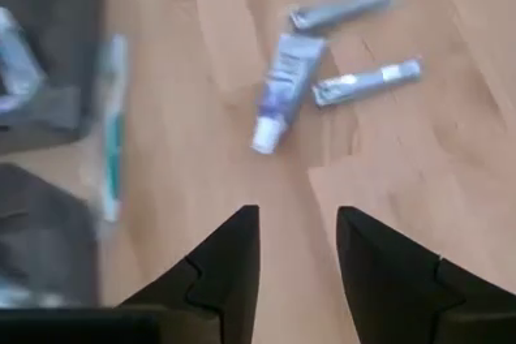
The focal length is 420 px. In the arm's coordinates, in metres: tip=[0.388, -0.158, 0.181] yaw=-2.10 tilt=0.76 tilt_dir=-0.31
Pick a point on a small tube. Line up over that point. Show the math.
Small tube: pixel (345, 87)
Going straight down, the gripper lands at: (336, 288)
Error right in the image: about 0.016 m
Error up in the image: about 0.135 m
Image right, in the arm's axes = (cos(yaw), sin(yaw)) = (cos(-2.10), sin(-2.10)) = (-0.505, -0.863)
Image up, in the arm's axes = (-sin(yaw), cos(yaw)) = (0.863, -0.505)
Move = error right * image right + error up * image up = 0.016 * (-0.505, -0.863) + 0.135 * (0.863, -0.505) = (0.108, -0.082) m
New position = tip + move = (0.388, -0.158) + (0.108, -0.082) = (0.496, -0.240) m
Length of the move = sqrt(0.108^2 + (-0.082)^2) = 0.136 m
Already lined up (within 0.02 m)? 0.136 >= 0.02, so no
